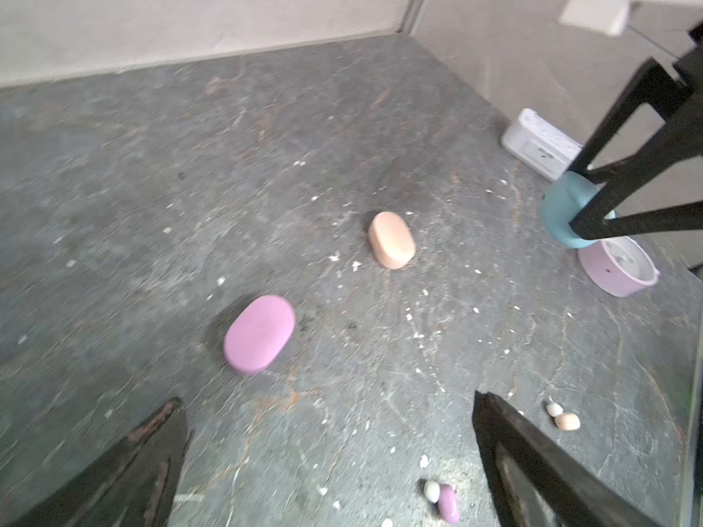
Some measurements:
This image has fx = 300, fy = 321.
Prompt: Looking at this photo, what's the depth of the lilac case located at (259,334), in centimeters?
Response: 22.4 centimeters

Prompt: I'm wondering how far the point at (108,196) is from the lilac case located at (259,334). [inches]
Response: 7.6 inches

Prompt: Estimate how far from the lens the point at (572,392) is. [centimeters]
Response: 33.0 centimeters

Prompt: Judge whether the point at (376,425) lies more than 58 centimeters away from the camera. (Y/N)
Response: N

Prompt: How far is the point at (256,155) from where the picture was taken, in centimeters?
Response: 34.2 centimeters

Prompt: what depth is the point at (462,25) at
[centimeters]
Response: 64.2 centimeters

